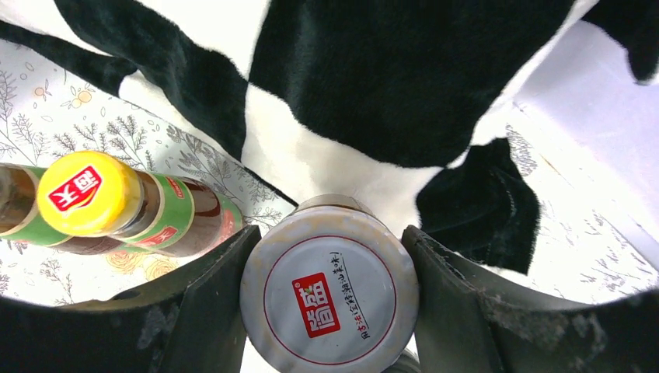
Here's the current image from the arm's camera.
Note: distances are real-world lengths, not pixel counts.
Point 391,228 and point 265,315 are 14.9 centimetres apart.
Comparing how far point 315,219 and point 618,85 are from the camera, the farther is point 618,85.
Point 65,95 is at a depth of 32.2 centimetres.
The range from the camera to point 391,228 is 24.1 centimetres.
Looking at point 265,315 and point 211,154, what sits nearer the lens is point 265,315.
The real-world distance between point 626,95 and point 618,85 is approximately 1.0 centimetres.
